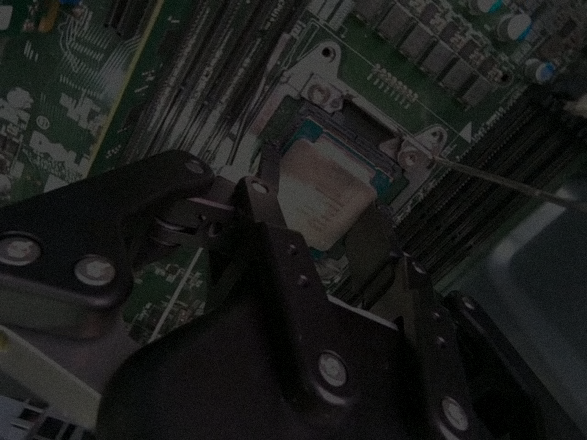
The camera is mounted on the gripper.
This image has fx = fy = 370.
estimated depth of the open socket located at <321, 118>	14.4 centimeters
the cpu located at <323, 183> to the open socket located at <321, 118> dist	2.6 centimeters
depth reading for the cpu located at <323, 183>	14.7 centimeters
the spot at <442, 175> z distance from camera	15.9 centimeters
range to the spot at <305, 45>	13.4 centimeters
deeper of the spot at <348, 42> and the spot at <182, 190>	the spot at <348, 42>
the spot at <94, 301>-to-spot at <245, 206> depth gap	4.3 centimeters
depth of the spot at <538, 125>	14.4 centimeters
